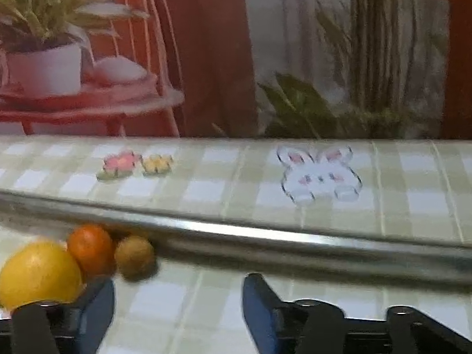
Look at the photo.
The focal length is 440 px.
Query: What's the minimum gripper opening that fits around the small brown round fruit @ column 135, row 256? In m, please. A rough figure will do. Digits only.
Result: 0.03
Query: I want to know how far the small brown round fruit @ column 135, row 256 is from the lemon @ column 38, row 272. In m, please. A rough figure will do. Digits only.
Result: 0.07
